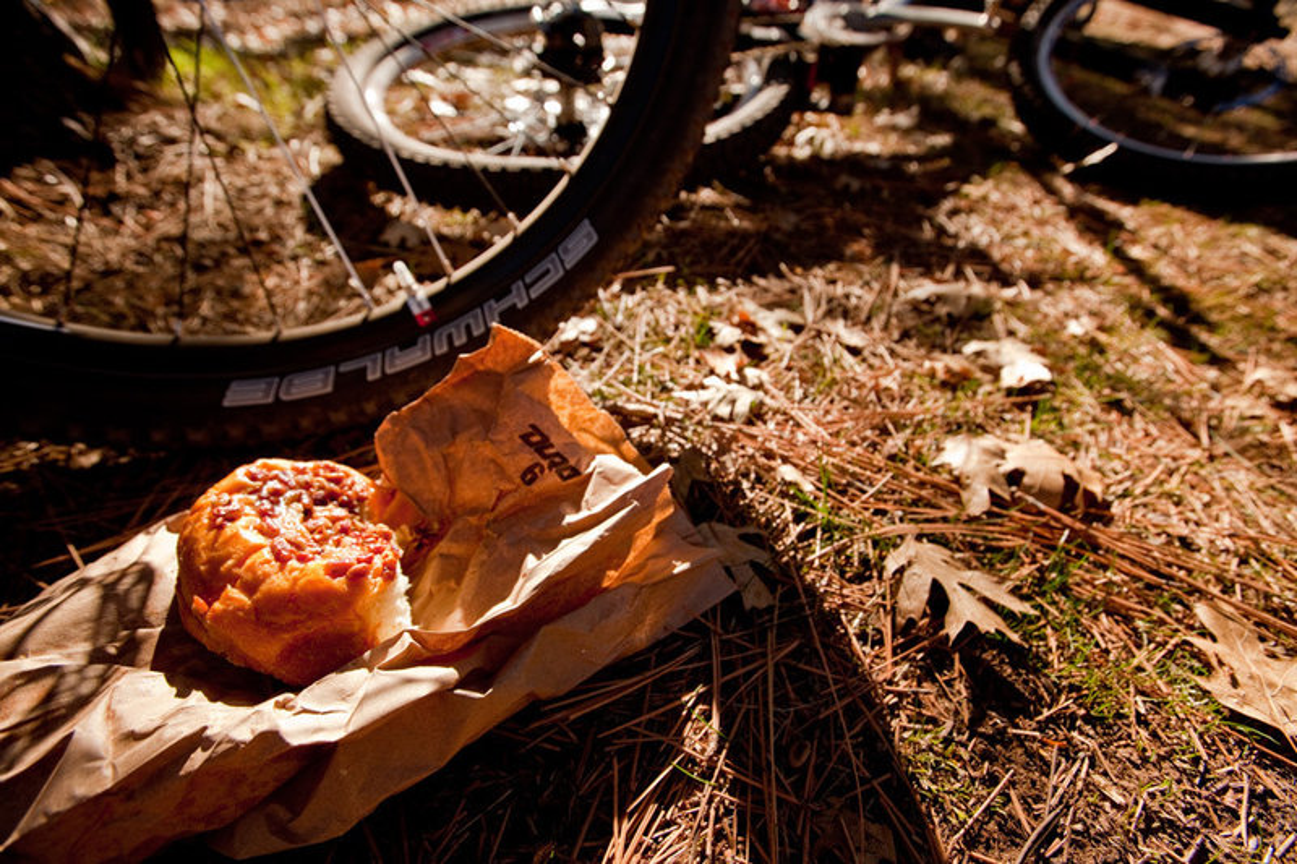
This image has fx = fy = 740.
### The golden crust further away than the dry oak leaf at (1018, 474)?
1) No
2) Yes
1

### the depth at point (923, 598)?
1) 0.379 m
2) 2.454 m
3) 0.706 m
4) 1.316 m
1

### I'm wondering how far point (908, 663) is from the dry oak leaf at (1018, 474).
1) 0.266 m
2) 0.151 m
2

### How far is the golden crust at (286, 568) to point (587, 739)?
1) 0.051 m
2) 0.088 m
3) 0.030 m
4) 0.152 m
4

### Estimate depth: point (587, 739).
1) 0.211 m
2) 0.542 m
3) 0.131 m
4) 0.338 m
4

